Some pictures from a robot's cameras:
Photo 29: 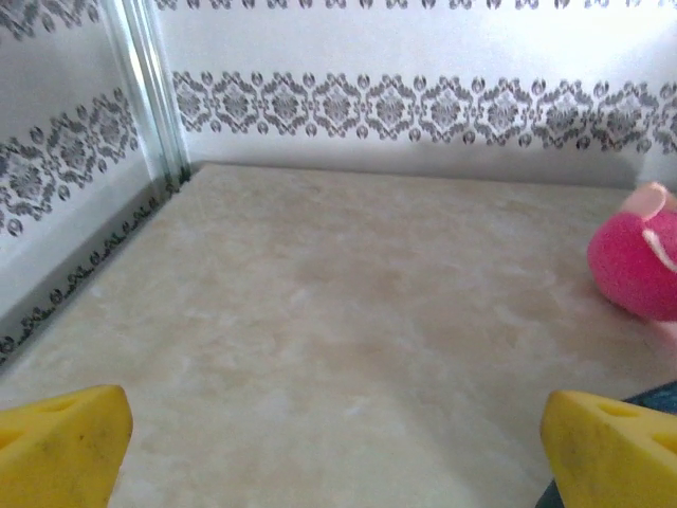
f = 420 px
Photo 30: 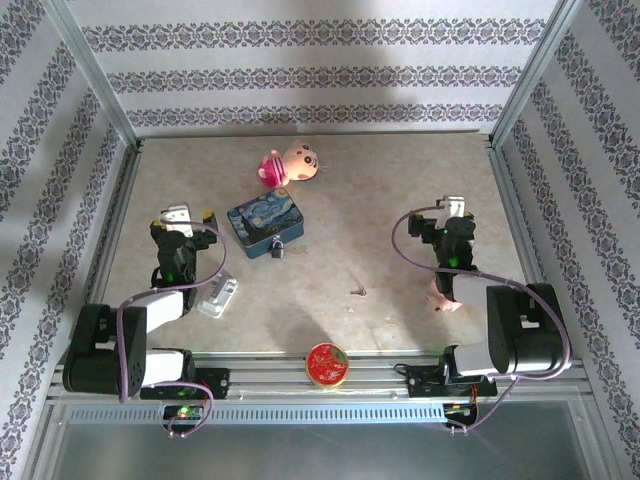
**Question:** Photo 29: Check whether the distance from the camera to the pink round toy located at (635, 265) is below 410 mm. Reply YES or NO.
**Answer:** YES

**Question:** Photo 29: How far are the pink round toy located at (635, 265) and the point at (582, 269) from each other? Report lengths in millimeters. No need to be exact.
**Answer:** 75 mm

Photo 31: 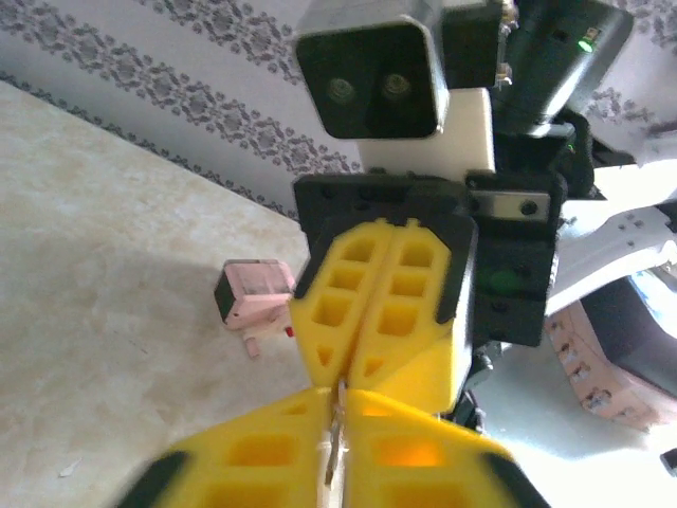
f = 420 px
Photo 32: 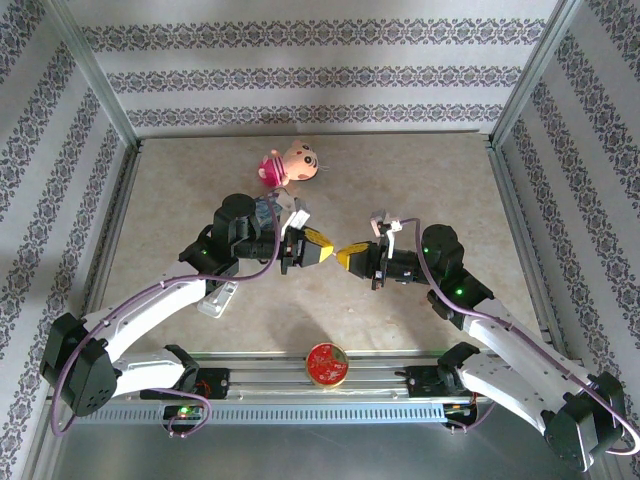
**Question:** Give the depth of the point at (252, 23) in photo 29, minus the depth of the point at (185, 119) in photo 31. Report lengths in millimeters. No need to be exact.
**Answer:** -238 mm

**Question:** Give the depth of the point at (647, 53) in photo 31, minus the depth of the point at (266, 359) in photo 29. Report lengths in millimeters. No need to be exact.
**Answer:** 275 mm

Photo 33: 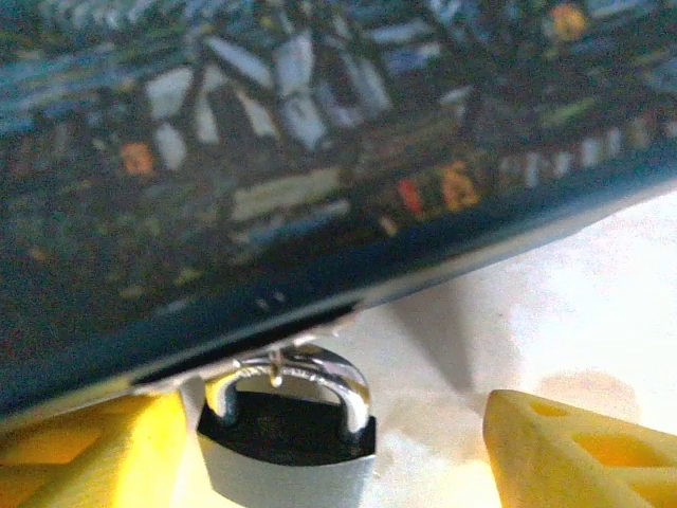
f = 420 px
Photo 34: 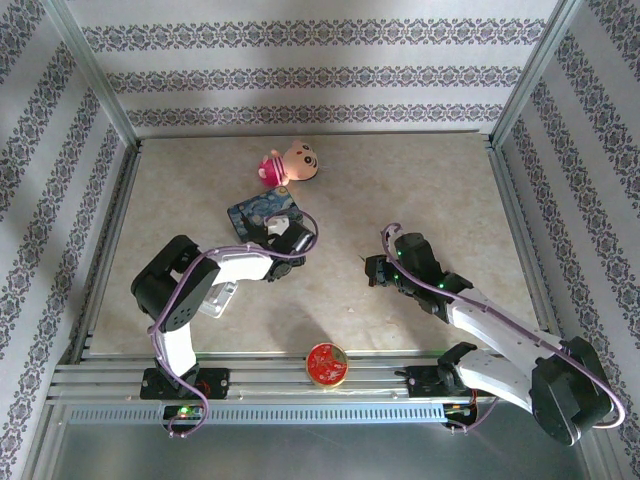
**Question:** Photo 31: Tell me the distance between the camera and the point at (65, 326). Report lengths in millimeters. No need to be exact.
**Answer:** 372 mm

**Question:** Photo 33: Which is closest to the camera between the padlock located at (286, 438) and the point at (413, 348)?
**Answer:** The padlock located at (286, 438)

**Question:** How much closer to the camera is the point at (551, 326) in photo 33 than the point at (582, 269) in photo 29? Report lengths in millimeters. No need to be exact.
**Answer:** 241 mm

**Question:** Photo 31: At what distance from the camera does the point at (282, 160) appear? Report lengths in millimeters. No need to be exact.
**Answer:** 687 mm

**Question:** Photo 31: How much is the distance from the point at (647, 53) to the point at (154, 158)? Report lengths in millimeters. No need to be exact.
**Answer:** 704 mm

